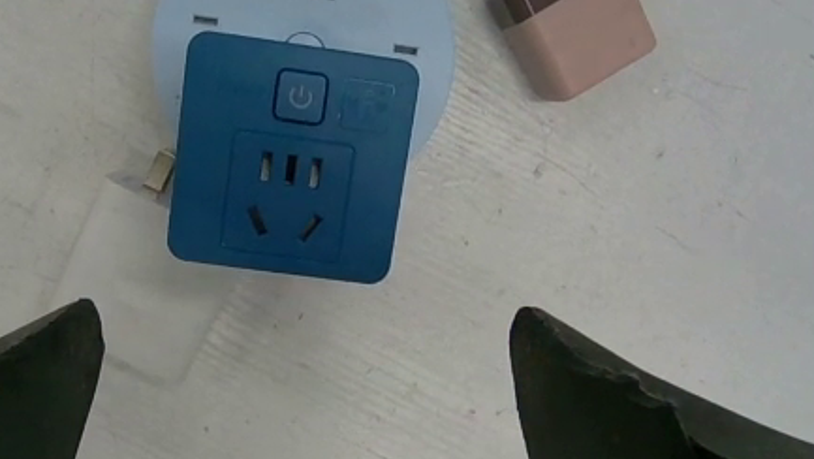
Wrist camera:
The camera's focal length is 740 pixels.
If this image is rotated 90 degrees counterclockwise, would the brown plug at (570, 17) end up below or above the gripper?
above
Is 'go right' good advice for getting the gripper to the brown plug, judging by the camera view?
yes
